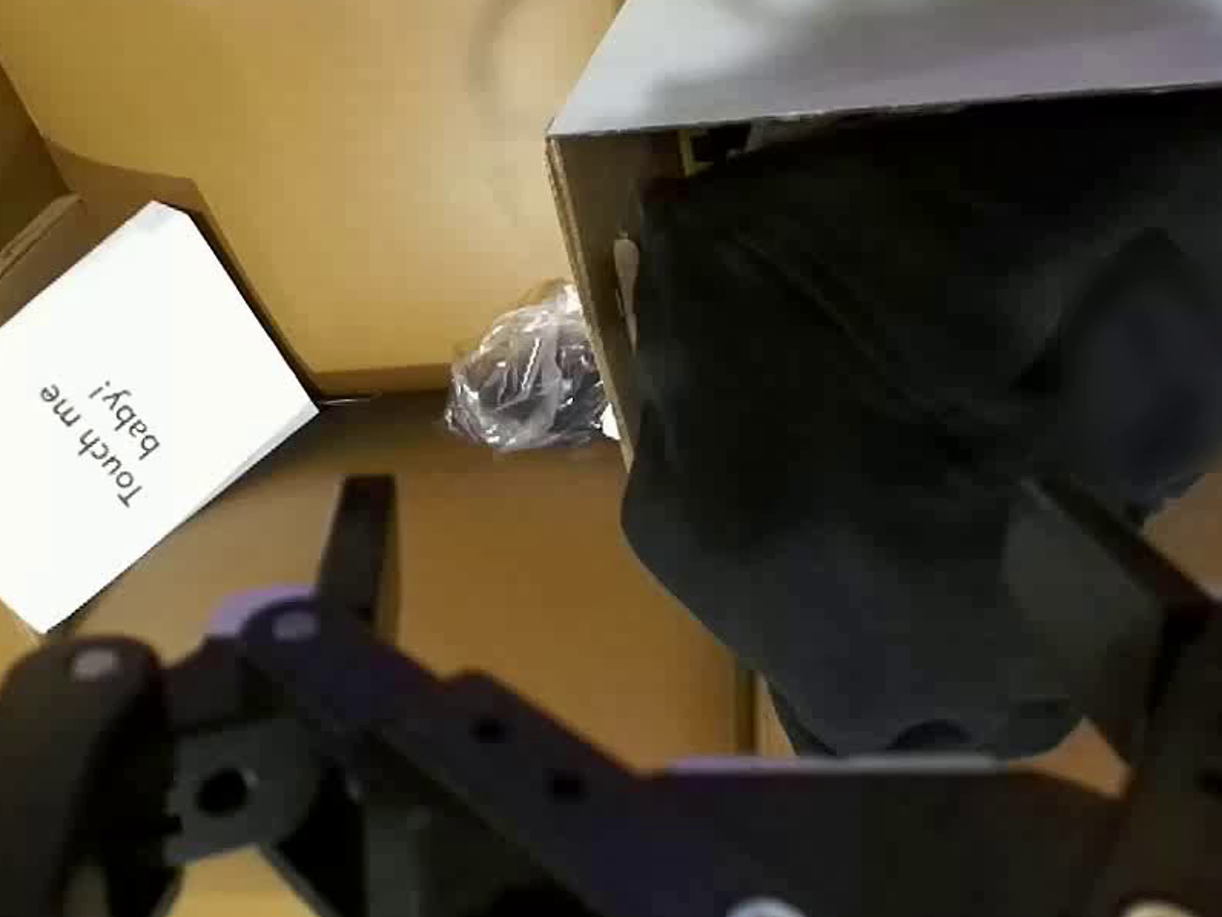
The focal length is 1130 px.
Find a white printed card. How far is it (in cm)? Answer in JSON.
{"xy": [86, 413], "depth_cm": 90.4}
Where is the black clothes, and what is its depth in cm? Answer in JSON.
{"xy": [862, 383], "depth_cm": 53.6}
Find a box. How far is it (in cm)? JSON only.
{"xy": [983, 3], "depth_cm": 55.9}
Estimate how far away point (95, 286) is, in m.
0.88
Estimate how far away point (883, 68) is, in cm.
53.4
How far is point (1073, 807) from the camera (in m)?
0.09
